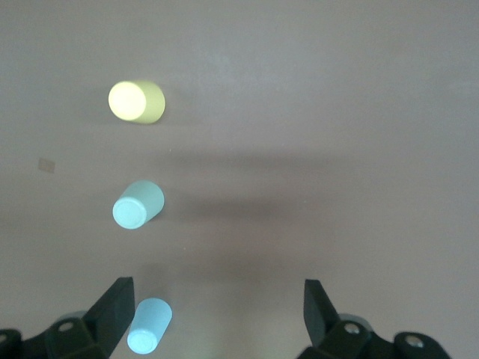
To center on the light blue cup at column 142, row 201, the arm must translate left.
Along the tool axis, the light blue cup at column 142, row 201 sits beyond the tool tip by 320 mm.
